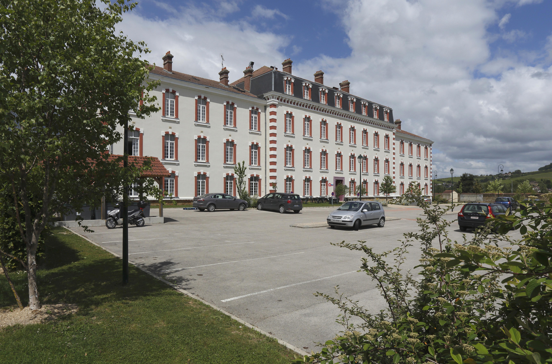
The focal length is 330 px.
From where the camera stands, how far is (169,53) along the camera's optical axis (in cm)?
3506

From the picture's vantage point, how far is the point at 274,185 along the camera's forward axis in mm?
39344

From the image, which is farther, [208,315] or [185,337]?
[208,315]

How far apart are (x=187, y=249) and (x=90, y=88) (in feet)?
23.6

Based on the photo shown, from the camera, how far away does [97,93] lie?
5.65 meters

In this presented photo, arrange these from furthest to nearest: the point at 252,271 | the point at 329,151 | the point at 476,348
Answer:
1. the point at 329,151
2. the point at 252,271
3. the point at 476,348

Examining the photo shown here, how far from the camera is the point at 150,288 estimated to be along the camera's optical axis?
682cm

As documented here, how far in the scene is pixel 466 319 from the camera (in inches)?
84.7

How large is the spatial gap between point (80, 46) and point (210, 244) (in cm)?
867

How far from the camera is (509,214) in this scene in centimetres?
191

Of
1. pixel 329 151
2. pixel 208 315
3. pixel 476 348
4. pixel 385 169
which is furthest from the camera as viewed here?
pixel 385 169

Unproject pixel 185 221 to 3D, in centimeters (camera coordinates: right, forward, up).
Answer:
(-569, 2091, -248)

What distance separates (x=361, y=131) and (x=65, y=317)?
5023 centimetres

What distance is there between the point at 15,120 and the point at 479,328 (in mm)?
6329

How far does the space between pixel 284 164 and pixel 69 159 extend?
3535cm

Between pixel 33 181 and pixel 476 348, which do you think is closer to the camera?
pixel 476 348

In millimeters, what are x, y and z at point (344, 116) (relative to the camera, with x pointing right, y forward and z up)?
(9886, 48531, 9588)

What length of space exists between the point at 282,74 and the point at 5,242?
120ft

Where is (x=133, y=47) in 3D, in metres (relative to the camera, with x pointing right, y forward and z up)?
(-2.76, 6.48, 2.61)

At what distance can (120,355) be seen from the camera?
410cm

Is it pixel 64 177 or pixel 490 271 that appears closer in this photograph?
pixel 490 271

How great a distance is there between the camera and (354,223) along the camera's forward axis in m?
18.2

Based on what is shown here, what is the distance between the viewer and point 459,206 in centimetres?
3859
